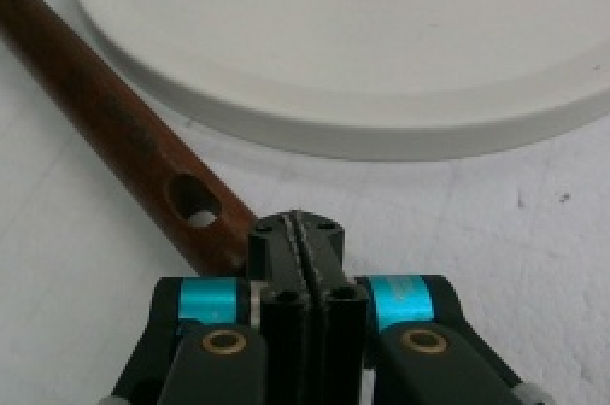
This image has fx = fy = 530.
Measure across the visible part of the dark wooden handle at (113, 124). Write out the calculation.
Actual size ≈ 1.6 cm
Edges: (91, 144), (140, 102)
Apparent size = √((140 − 91)² + (144 − 102)²) = 65 px
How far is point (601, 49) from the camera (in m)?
0.13
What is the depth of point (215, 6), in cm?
14.6
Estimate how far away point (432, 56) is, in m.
0.13
